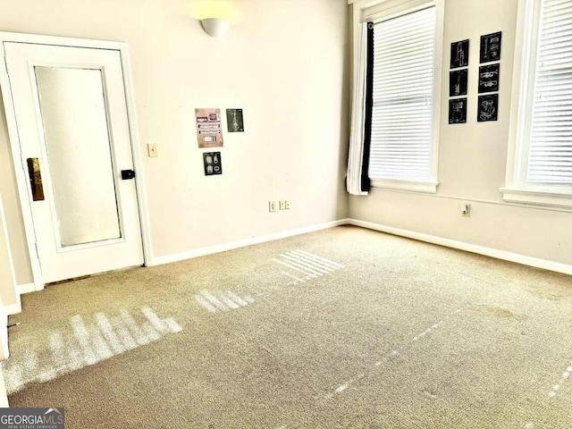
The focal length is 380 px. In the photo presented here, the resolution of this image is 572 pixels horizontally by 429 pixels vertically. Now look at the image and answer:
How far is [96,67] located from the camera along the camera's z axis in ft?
10.5

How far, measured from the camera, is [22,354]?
2195mm

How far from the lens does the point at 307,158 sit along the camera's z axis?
4.62 metres

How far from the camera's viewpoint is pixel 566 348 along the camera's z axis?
209 centimetres

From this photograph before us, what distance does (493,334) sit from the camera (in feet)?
7.39

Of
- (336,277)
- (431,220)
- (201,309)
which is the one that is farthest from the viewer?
(431,220)

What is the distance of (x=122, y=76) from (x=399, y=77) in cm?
290

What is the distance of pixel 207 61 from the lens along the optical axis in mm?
3738

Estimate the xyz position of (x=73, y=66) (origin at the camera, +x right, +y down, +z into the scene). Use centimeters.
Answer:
(-176, -123, 312)

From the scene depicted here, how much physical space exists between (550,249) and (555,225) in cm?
22

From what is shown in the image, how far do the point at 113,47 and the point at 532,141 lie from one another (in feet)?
12.2

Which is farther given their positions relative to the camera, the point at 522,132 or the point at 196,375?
the point at 522,132

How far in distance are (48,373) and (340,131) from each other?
3978 mm

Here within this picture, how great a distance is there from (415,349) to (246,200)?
8.39 feet

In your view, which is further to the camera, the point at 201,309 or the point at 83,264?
the point at 83,264

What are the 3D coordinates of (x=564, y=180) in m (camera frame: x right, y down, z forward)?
(2.30, -0.28, 3.10)

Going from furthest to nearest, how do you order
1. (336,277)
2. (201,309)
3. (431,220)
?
(431,220)
(336,277)
(201,309)

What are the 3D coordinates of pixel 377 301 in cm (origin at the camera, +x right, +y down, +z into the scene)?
(67, 64, 276)

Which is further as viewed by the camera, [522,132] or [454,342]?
[522,132]

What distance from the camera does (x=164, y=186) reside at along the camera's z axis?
144 inches

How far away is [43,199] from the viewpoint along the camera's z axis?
123 inches

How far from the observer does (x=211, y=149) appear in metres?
3.89

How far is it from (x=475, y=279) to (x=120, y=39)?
12.0 feet
